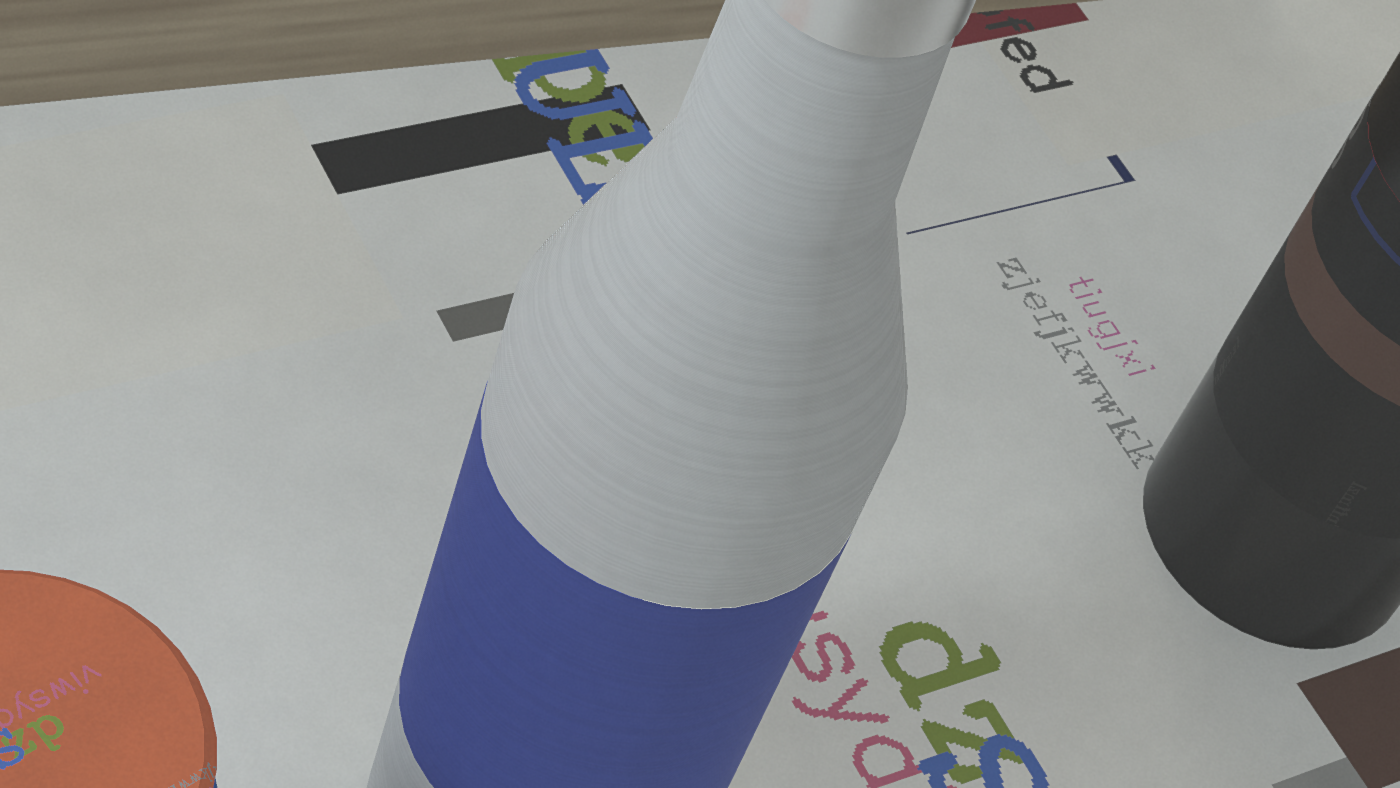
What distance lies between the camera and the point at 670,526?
15.79 inches

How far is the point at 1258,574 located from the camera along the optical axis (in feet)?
1.898

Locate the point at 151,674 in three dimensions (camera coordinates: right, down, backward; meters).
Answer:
(-0.078, 0.040, -0.403)

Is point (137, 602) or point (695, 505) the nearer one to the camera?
point (695, 505)

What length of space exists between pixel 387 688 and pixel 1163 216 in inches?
9.20

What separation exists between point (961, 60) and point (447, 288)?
15.4 centimetres

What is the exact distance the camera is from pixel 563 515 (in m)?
0.409

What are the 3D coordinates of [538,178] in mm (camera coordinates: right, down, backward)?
(-35, -47, -623)

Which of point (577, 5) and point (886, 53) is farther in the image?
point (577, 5)

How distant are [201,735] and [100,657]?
19 mm

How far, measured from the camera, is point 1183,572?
0.593 m

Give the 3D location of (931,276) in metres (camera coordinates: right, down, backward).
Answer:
(0.051, -0.026, -0.634)

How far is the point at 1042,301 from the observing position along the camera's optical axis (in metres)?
0.637

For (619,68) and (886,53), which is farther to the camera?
(619,68)

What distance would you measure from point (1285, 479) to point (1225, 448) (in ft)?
0.053

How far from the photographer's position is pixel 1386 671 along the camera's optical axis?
59.4 centimetres

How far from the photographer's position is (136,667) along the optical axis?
1.324ft

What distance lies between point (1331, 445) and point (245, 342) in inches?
8.49

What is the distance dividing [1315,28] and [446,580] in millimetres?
358

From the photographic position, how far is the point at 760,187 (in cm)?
37.0

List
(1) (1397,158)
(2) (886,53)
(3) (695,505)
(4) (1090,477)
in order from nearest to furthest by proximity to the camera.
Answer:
(2) (886,53) → (3) (695,505) → (1) (1397,158) → (4) (1090,477)

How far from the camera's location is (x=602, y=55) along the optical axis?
25.67 inches

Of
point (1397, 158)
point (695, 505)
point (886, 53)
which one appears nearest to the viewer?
point (886, 53)
